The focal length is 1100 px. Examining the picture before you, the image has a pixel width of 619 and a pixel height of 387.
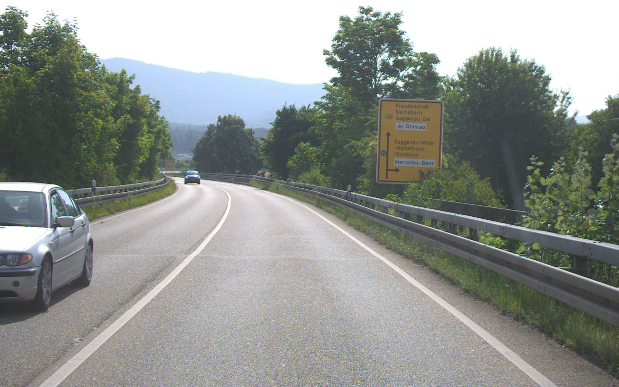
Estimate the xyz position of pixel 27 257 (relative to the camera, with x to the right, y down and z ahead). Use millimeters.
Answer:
(-3249, 783, 12839)

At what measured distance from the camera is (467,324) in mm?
11503

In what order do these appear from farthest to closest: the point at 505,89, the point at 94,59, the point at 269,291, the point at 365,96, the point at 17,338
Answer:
the point at 505,89 → the point at 365,96 → the point at 94,59 → the point at 269,291 → the point at 17,338

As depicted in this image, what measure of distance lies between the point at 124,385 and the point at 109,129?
34344 mm

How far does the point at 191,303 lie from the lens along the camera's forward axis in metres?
13.1

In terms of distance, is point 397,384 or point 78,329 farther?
point 78,329

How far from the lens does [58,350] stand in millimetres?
9554

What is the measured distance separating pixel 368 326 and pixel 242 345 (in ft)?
5.57

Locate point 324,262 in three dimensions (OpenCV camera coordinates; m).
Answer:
(0.30, 1.28, 19.46)

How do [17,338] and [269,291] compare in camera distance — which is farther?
[269,291]

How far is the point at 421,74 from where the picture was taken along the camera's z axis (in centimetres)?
5852

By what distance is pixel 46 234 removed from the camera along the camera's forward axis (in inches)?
508

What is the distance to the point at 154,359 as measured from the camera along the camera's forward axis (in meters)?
9.21

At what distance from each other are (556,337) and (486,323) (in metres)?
1.18

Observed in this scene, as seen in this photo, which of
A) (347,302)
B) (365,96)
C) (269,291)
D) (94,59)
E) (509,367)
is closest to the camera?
(509,367)

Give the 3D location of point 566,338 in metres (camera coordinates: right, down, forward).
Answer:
(2.37, 1.35, 10.08)

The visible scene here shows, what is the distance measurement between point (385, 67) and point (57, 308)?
4536 cm

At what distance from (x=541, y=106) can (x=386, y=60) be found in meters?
14.5

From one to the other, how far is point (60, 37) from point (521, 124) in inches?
1388

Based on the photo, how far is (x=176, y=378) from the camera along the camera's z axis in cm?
826

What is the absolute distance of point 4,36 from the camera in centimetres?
4091

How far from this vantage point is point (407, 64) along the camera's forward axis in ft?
185

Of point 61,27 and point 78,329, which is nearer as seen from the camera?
point 78,329
